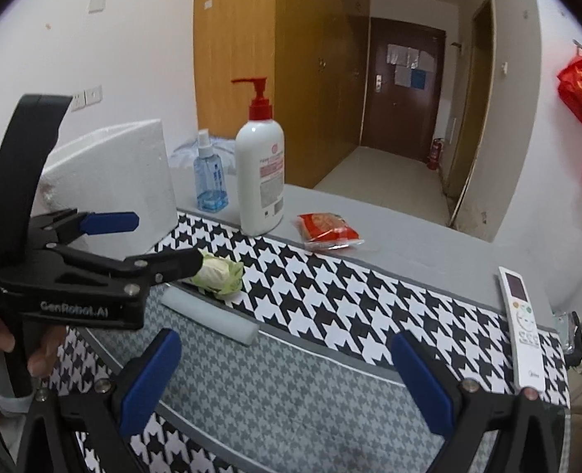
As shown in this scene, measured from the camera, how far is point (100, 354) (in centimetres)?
17.3

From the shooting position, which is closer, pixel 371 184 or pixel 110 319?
pixel 110 319

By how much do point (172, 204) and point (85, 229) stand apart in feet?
0.566

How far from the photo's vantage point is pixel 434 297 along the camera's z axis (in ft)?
0.817

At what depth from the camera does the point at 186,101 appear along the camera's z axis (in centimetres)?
135.1

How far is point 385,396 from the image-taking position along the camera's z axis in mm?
162

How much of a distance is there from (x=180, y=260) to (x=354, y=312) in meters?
0.169

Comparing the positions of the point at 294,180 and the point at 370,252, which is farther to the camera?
the point at 294,180

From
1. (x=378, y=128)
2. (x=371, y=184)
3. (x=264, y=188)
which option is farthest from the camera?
(x=378, y=128)

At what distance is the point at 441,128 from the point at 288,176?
102.98 inches

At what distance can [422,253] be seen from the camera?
313 mm

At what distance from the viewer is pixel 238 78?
122.7cm

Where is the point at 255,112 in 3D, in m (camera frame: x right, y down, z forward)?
(-0.038, -0.139, 0.260)

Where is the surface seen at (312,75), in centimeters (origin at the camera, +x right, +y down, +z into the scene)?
(15.2, -113.5, 152.2)

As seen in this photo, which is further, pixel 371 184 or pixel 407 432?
pixel 371 184

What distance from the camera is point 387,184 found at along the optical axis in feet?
7.896

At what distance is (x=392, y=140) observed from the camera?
3275 millimetres

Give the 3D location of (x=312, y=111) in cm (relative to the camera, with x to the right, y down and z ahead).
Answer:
(15.8, -92.7, 171.7)

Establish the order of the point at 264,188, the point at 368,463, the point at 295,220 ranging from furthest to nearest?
1. the point at 295,220
2. the point at 264,188
3. the point at 368,463

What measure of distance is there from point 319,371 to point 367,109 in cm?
373.6

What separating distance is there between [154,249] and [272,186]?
0.179m

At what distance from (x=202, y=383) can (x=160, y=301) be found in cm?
10.6

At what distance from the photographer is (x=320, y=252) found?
308mm
